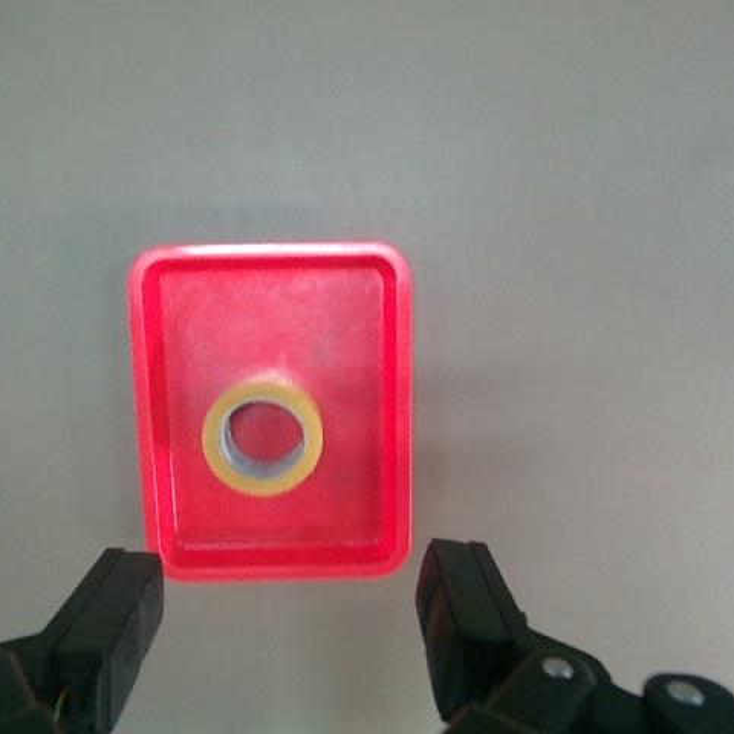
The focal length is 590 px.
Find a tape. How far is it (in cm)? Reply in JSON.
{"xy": [256, 477], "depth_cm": 58.4}
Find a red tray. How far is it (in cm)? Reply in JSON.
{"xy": [272, 347], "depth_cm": 58.9}
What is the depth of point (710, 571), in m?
0.629
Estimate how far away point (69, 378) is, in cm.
59.4
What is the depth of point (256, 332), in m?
0.587
